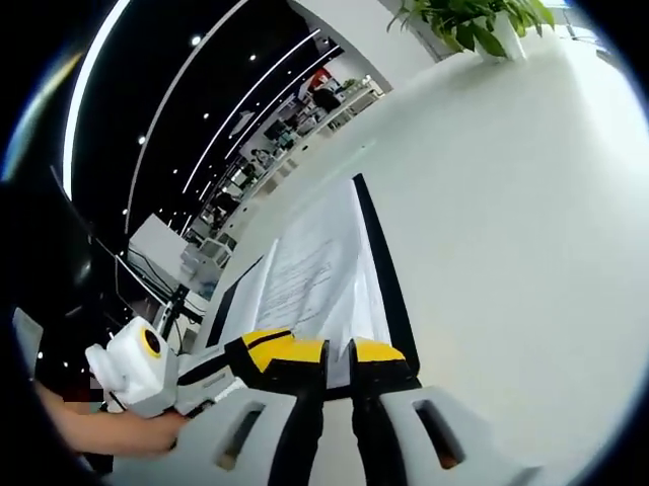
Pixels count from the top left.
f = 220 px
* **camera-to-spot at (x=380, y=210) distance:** 23.7 cm
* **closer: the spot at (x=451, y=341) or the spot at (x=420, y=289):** the spot at (x=451, y=341)
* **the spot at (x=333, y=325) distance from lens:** 16.0 cm
